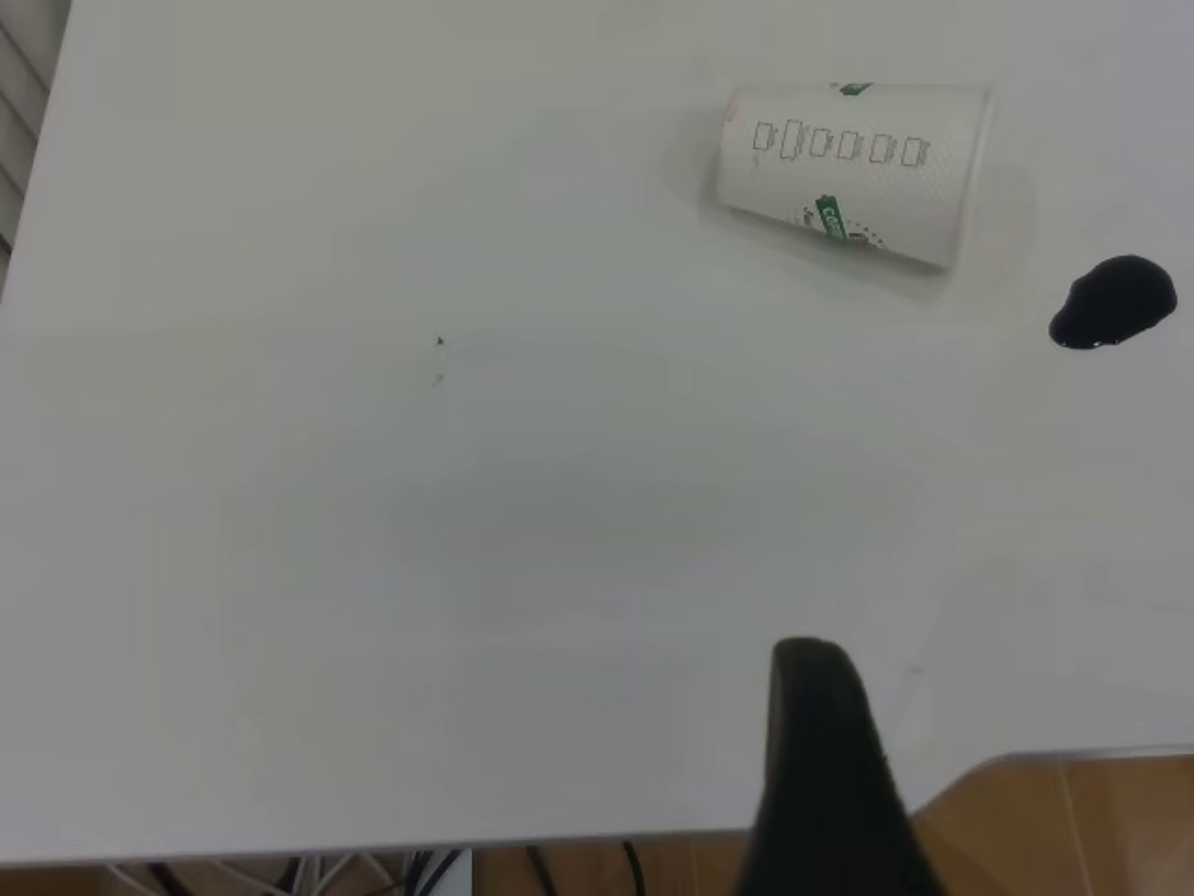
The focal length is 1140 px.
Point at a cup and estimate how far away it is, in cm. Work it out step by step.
Position in the image: (868, 167)
Endpoints: (724, 128), (974, 180)
Apparent span = √((974 - 724)² + (180 - 128)²) = 255 px
Actual span ≈ 12.0 cm
Depth = focal length · actual span / apparent span = 1140 · 12.0 / 255 = 53.6 cm
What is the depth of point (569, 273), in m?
0.555
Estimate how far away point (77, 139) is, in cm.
59.3
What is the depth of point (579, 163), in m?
0.585
